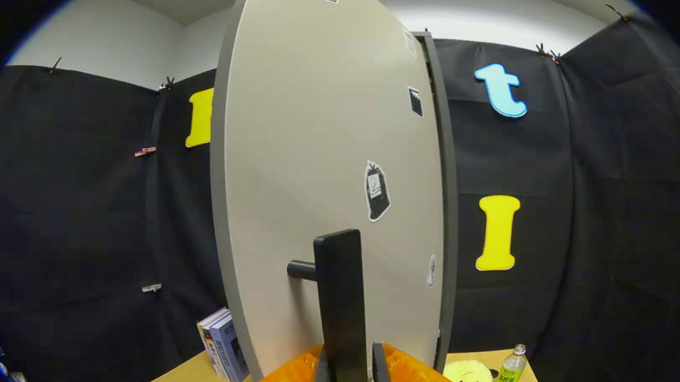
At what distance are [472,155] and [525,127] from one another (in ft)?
0.892

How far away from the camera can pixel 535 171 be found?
0.828 m

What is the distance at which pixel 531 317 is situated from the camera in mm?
802

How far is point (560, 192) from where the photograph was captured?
0.801 m

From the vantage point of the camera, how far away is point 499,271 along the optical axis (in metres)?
0.844

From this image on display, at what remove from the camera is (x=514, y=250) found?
0.835m

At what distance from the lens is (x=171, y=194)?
996 millimetres

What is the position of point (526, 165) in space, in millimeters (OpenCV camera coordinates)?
(674, -133, 836)

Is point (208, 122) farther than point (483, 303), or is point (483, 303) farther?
point (208, 122)

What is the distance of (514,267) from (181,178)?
4.475ft

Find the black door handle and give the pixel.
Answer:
[342,320]

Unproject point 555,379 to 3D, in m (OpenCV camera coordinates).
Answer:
(0.908, 0.857, 0.583)

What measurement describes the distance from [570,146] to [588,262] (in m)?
0.522

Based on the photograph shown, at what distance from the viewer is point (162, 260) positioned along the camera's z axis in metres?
0.969

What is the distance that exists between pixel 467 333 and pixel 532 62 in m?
1.346

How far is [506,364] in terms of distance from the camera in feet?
1.337

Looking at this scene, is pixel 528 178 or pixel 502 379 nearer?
pixel 502 379

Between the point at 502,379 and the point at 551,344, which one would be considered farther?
the point at 551,344
